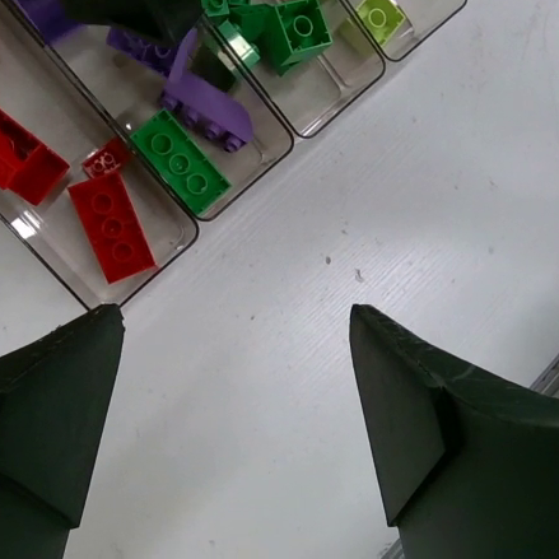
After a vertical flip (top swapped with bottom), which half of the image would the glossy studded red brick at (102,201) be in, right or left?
left
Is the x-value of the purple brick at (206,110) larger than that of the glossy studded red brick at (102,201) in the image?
yes
